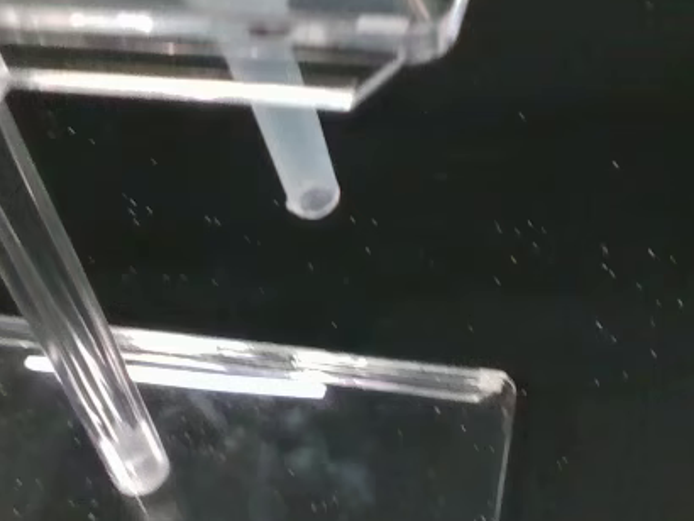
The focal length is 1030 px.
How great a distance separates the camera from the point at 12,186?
20.7 centimetres

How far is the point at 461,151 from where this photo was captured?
0.371 m

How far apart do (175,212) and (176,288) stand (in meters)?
0.037

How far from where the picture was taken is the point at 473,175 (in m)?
0.363

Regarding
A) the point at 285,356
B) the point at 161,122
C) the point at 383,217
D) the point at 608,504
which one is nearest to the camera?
the point at 608,504

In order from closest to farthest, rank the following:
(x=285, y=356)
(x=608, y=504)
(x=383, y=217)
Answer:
1. (x=608, y=504)
2. (x=285, y=356)
3. (x=383, y=217)

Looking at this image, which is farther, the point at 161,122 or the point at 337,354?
the point at 161,122

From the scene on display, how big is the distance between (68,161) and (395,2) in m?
0.295

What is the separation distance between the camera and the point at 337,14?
0.385 feet

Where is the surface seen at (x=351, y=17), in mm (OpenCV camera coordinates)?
(0, -27, 117)

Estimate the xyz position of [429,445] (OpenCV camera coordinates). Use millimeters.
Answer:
(23, 52, 287)

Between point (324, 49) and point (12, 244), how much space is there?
0.122 m

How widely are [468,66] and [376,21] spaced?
296mm

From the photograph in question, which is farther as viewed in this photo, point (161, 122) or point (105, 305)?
point (161, 122)

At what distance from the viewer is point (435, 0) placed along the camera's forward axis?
0.374 ft

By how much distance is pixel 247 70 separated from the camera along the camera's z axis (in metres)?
0.120

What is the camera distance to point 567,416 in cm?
29.2

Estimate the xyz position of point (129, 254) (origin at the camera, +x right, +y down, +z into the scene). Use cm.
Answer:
(-7.5, -0.2, 35.4)

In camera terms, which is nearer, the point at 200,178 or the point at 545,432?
the point at 545,432

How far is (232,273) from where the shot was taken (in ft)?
1.126

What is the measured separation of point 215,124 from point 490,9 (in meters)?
0.125

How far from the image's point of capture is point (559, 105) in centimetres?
38.3

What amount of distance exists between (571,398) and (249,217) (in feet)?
0.424
